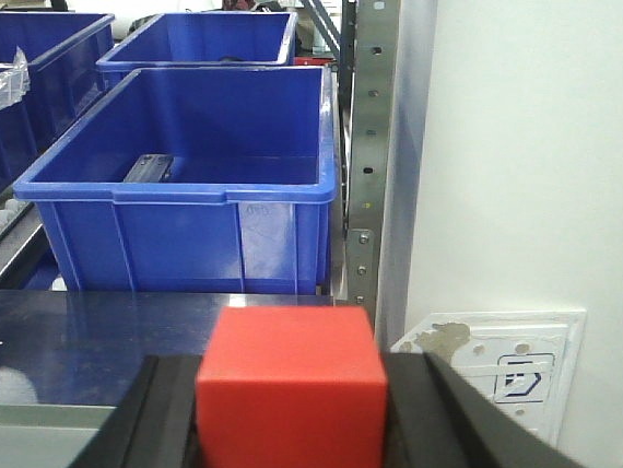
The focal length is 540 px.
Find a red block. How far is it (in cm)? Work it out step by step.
Position in the image: (292, 399)
Edge pixels: (196, 415), (385, 415)
Apparent span = 385 - 196 = 189 px
Actual span ~ 3.1 cm
Depth = focal length * actual span / apparent span = 540 * 3.1 / 189 = 8.9 cm
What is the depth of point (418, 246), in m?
0.84
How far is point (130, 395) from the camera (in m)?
0.10
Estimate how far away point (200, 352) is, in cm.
54.3
